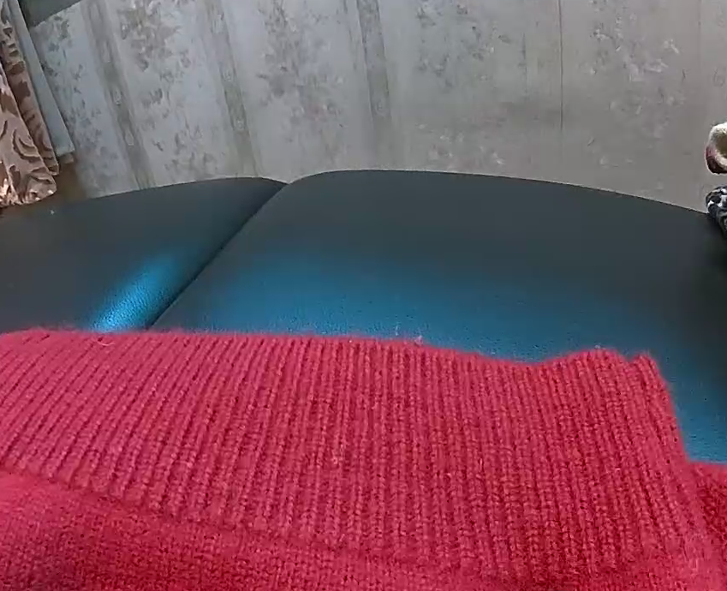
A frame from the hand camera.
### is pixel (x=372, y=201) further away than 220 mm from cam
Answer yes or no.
Yes.

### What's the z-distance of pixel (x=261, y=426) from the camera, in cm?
13.7 cm.

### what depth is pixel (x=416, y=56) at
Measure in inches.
20.8 in.

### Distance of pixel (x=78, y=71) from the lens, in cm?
63.4 cm.

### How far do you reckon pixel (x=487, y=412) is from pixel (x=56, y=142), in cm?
72.3 cm.

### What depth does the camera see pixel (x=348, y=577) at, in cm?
10.6 cm.

